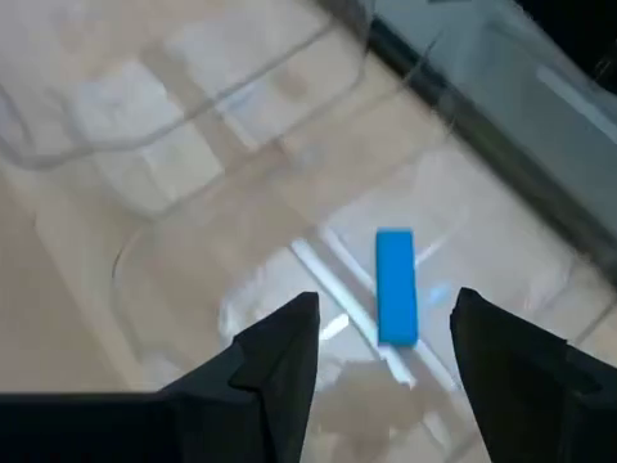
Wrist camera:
From the viewpoint of this photo, point <5, 365> is 30.0 centimeters away.
Point <422, 436> appears at a camera distance of 25.4 centimeters.
Measured from the camera, point <332, 225> is 31.0 centimeters away.
The picture puts point <589, 358> at a depth of 6.5 centimeters.
